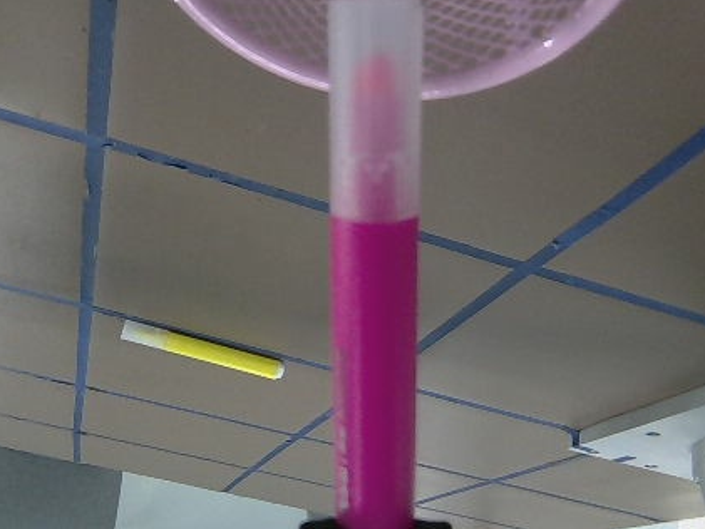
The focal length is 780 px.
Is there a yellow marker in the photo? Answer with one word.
Yes
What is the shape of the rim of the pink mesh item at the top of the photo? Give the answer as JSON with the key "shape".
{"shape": "round"}
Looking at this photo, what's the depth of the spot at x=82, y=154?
39.3 cm
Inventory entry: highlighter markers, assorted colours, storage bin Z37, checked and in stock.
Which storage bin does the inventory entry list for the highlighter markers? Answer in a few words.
Bin Z37
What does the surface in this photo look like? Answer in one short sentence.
It is a flat, brownish-grey surface marked with a grid of blue lines.
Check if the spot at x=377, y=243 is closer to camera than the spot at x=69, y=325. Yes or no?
yes
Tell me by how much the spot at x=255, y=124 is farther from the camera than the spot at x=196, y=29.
4.9 cm
